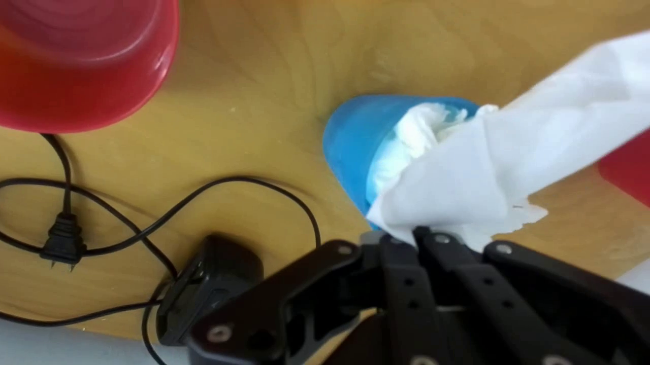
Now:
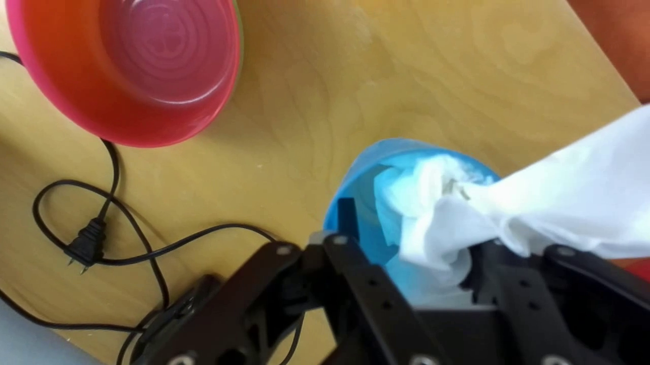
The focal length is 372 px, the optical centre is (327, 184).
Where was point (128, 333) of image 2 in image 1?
[144, 308]
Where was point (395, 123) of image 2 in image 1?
[381, 21]
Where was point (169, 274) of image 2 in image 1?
[166, 245]
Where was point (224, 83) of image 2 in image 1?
[160, 18]
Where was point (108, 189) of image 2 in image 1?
[63, 178]
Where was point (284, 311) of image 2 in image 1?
on the gripper
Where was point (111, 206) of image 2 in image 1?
[73, 195]
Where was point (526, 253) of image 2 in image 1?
moved
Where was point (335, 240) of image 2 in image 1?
on the gripper
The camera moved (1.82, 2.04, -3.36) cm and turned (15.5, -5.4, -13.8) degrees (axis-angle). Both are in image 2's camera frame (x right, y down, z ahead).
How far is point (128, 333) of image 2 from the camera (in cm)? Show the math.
Match in image 1: (144, 308)
Lens distortion: small
With the camera's turn undone = (144, 308) rotated by (-15.5, 5.4, 13.8) degrees = (129, 374)
Shift in y = 374 - 333 = 41 px
Pixels from centre = 374 - 184 = 190 px
Depth = (focal length * move down - pixels from centre * move ahead) / shift = (372 * 2.04 - 190 * (-3.36)) / 41 = (758.88 - (-638.4)) / 41 = 1397.28 / 41 = 34.1 cm
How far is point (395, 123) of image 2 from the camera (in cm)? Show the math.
Match in image 1: (381, 21)
Lens distortion: small
With the camera's turn undone = (381, 21) rotated by (-15.5, 5.4, 13.8) degrees = (436, 148)
Shift in x = 436 - 395 = 41 px
Pixels from centre = 436 - 327 = 109 px
Depth = (focal length * move right - pixels from centre * move ahead) / shift = (372 * 1.82 - 109 * (-3.36)) / 41 = (677.04 - (-366.24)) / 41 = 1043.28 / 41 = 25.4 cm
